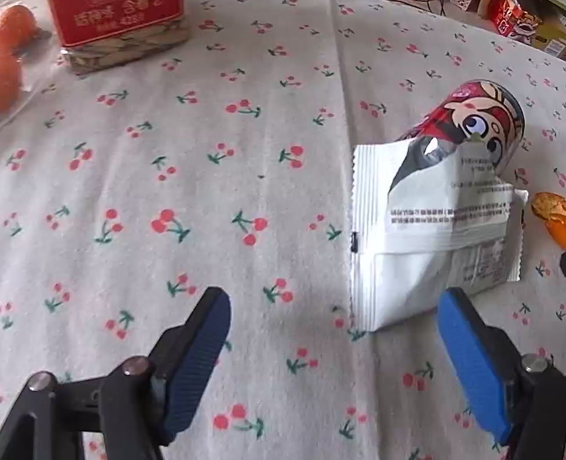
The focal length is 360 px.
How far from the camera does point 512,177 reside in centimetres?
19.5

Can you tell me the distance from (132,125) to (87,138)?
0.089 ft

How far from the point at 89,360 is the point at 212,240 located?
2.98 inches

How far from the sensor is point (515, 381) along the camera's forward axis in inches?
2.54

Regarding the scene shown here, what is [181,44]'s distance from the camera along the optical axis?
205 millimetres

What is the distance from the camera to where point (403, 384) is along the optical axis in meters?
0.134

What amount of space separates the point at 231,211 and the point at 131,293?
0.189 ft

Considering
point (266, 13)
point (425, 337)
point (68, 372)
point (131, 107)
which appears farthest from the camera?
point (266, 13)

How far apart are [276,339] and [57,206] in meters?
0.122

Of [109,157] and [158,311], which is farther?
[109,157]

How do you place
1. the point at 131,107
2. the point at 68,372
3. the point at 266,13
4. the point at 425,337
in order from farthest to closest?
the point at 266,13 > the point at 131,107 > the point at 425,337 > the point at 68,372

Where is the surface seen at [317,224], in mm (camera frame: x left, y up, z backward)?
(-15, 2, -160)

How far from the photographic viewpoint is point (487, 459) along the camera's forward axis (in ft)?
0.397

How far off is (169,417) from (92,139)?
0.152m

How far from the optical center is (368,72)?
0.215 meters

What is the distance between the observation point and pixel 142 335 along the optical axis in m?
0.132

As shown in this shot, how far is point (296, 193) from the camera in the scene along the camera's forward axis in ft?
0.545

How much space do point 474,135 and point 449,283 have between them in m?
0.066

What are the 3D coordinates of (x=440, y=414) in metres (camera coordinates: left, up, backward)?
(-0.066, -0.083, -0.131)

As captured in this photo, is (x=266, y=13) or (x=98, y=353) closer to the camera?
(x=98, y=353)

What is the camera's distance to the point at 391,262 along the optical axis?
0.129m

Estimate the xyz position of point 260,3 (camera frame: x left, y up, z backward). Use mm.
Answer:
(22, 171, -232)

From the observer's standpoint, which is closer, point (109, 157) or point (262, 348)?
point (262, 348)
